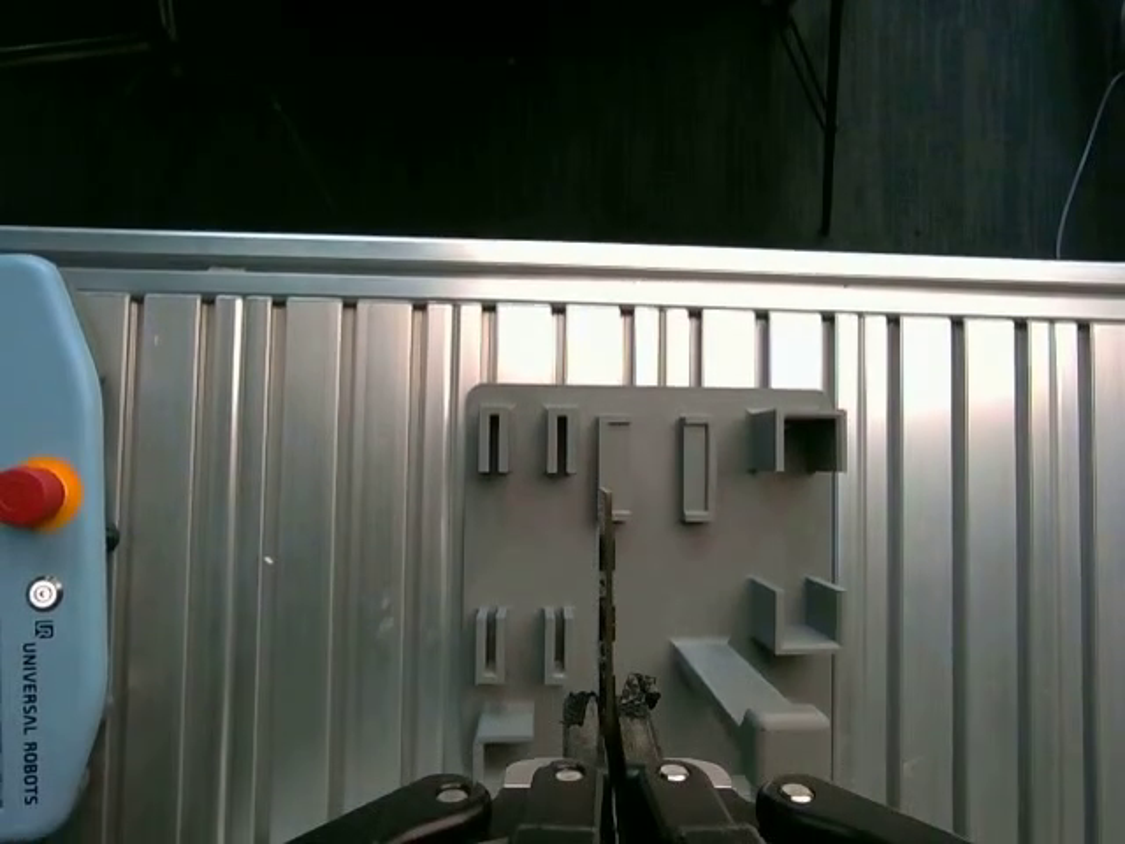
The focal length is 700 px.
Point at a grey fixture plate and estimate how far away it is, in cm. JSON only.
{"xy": [653, 581], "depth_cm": 38.6}
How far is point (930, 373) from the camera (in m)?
0.41
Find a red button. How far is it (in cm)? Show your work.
Location: (30, 494)
Edge pixels: (32, 466), (32, 526)
Span in pixels = 526 - 466 = 60 px
Physical span ≈ 2.8 cm
Depth = focal length × physical span / span in pixels = 700 × 2.8 / 60 = 32.7 cm
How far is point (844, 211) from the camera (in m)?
1.21
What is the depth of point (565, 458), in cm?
37.7
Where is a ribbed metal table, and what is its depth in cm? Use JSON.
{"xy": [317, 526], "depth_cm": 38.5}
